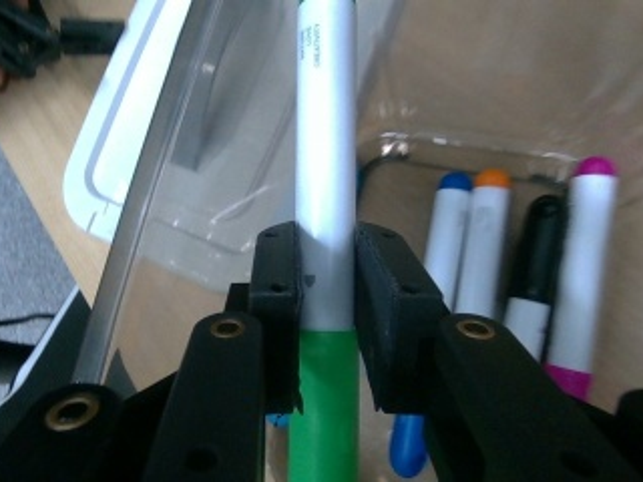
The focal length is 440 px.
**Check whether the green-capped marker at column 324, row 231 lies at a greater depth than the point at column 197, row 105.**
no

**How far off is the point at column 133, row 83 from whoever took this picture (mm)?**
280

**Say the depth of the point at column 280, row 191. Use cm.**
23.8

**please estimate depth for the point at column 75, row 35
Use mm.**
261

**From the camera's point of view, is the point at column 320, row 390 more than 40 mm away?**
yes

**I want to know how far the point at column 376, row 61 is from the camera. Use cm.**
24.3

